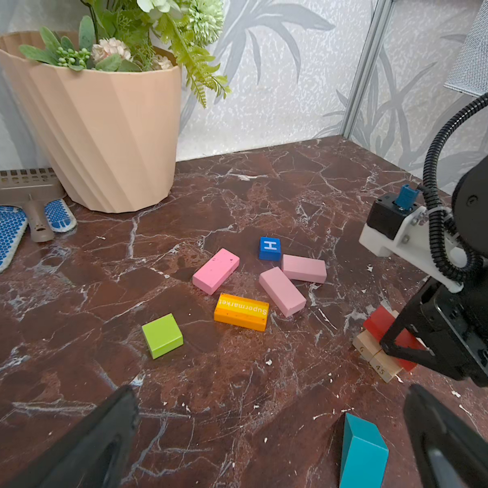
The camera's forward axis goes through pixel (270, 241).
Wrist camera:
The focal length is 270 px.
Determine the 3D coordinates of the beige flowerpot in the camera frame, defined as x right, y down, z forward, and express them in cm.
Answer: (-18.8, -13.1, 31.0)
